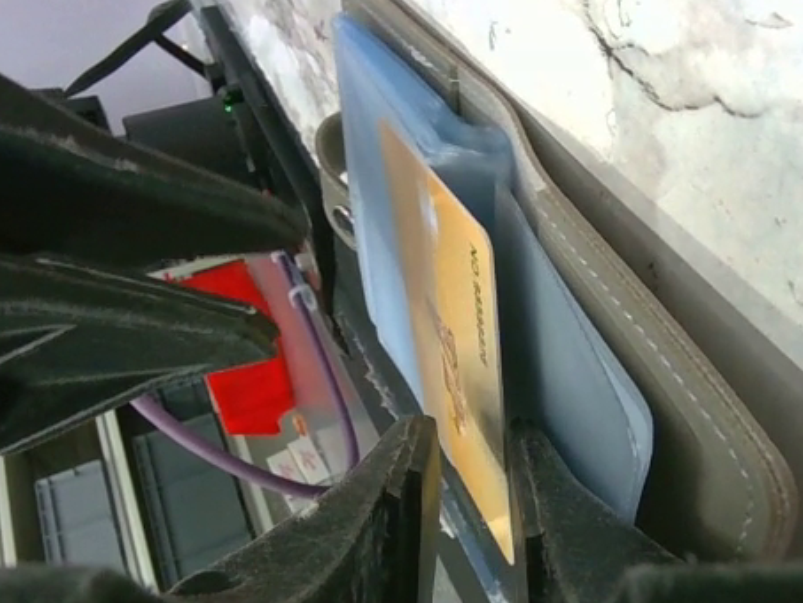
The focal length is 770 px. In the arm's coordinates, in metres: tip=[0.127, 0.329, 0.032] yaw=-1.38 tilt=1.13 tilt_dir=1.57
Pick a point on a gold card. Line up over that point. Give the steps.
Gold card: pixel (440, 233)
Spot straight below the gripper: (487, 426)
Gap right in the image ≈ -0.021 m
Gap up in the image ≈ 0.032 m
Image right, in the arm's axes = (cos(yaw), sin(yaw)) = (cos(-1.38), sin(-1.38)) = (0.190, -0.982)
Image up, in the arm's axes = (-sin(yaw), cos(yaw)) = (0.982, 0.190)
Move = gap right · image right + gap up · image up = -0.021 · (0.190, -0.982) + 0.032 · (0.982, 0.190) = (0.027, 0.027) m
Target = tip + move = (0.127, 0.329) + (0.027, 0.027) = (0.154, 0.356) m
Distance to move = √(0.027² + 0.027²) = 0.038 m
Lined up already (within 0.02 m)? 0.038 ≥ 0.02, so no
